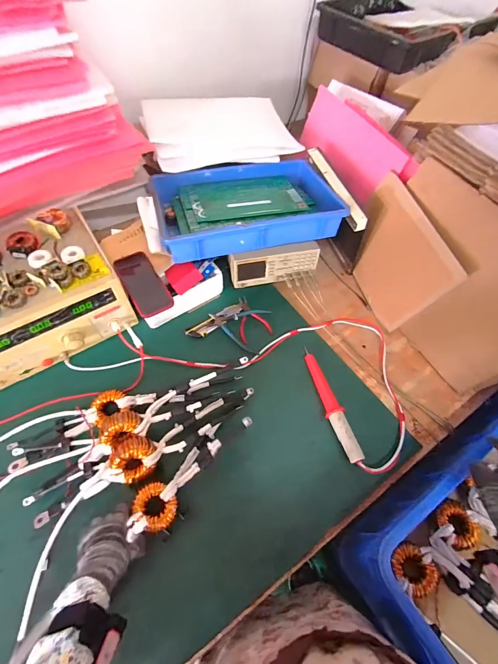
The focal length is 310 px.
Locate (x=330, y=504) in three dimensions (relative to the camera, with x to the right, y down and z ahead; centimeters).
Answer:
(15.0, 31.7, 55.2)

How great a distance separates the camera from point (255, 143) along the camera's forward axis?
858 millimetres

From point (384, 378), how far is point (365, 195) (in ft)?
1.676

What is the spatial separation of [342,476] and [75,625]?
0.444 m

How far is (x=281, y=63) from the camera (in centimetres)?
108.5

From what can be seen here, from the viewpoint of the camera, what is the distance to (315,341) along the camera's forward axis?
73.7 cm

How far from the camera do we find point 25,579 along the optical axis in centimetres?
48.5

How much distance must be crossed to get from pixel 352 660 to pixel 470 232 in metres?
0.754

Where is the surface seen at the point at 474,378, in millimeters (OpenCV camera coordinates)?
(524, 109, 697)

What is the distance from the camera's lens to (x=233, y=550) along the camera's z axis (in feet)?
1.730

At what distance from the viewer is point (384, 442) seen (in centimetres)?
61.5

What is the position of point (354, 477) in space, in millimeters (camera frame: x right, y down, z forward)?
(200, 276, 571)

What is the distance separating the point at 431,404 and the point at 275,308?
0.427 meters

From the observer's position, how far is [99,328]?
673mm

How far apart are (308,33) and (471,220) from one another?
2.888 ft

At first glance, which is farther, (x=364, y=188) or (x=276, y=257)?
(x=364, y=188)

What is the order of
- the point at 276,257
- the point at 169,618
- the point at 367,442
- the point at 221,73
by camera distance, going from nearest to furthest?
the point at 169,618, the point at 367,442, the point at 276,257, the point at 221,73

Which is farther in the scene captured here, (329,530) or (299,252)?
(299,252)

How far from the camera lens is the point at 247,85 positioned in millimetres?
1140

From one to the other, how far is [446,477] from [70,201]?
93.7cm

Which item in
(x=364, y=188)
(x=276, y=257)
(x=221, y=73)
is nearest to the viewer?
(x=276, y=257)

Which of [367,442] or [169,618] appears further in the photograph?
[367,442]

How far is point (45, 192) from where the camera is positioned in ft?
2.210
